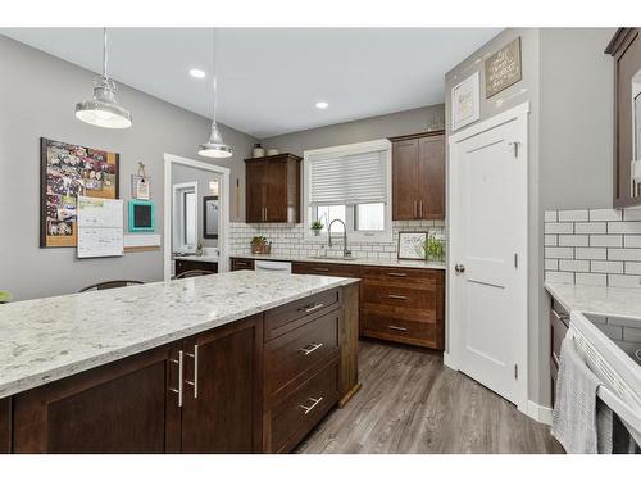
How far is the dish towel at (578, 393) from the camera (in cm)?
100.9
